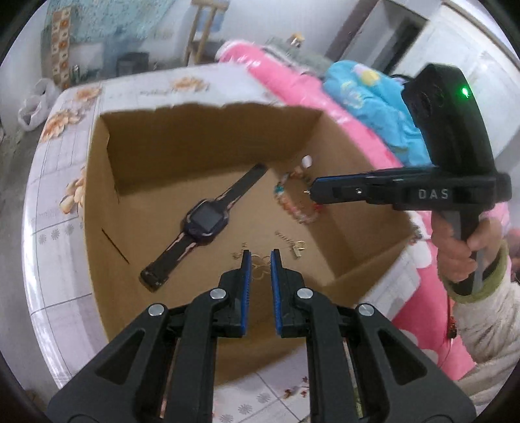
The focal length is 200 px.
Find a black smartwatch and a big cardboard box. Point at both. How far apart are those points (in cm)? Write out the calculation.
Black smartwatch: pixel (208, 218), depth ≈ 21.9 cm
Big cardboard box: pixel (154, 163), depth ≈ 20.6 cm
Offset across the image ≈ 9.1 cm
Depth offset = 21.9 - 20.6 = 1.3 cm
Total distance = √(offset across the image² + depth offset²) = √(9.1² + 1.3²) = 9.2 cm
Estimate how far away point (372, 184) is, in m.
0.121
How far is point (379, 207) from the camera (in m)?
0.230
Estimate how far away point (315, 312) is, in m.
0.065
